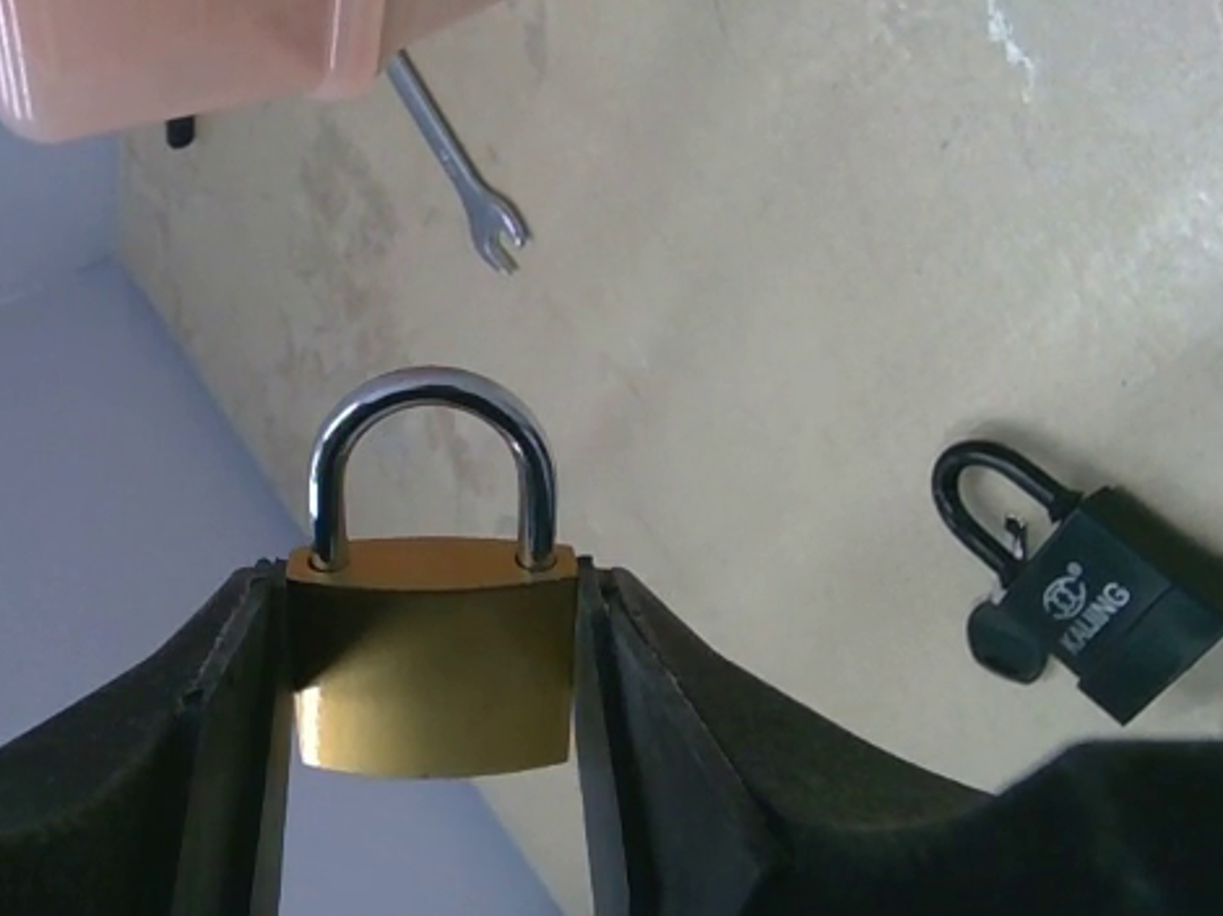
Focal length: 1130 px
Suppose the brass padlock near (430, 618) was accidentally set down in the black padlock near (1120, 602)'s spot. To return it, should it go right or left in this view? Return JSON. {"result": "left"}
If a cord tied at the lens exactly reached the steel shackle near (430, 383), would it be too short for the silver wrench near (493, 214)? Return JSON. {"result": "yes"}
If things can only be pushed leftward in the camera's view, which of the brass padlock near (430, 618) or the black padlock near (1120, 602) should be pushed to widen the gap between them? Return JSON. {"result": "the brass padlock"}
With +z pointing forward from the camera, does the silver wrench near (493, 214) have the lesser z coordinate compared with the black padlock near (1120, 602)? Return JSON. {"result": "no"}
